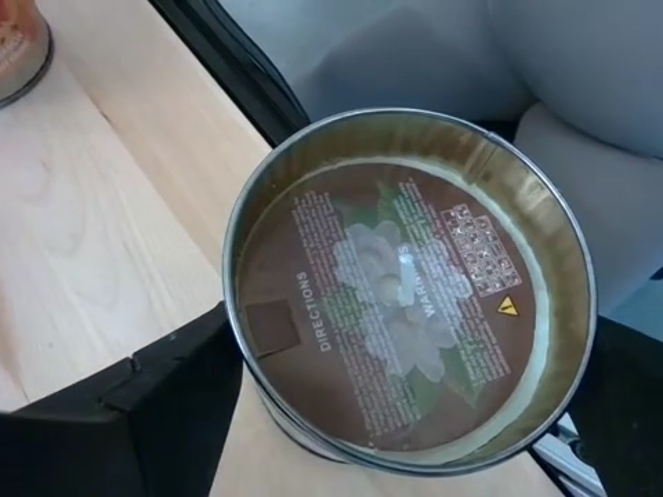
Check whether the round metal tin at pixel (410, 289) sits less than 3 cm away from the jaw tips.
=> yes
